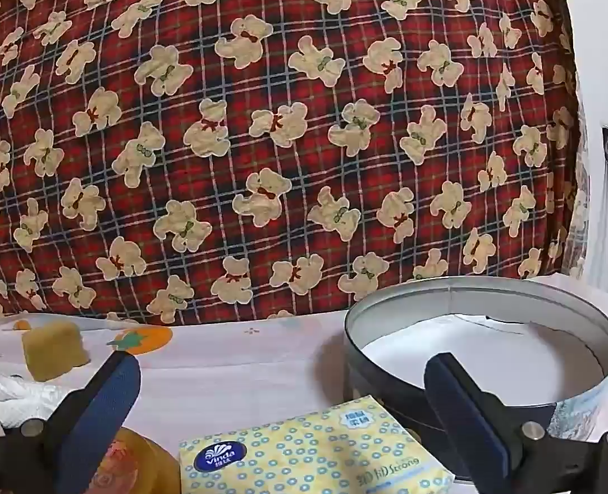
The depth at the spot at pixel [425, 197] is 47.7 centimeters.
Straight-line distance, the spot at pixel [371, 462] to the spot at pixel [425, 197]: 40.1 centimeters.
From the lens, the spot at pixel [362, 165] is about 45.0 centimeters away.
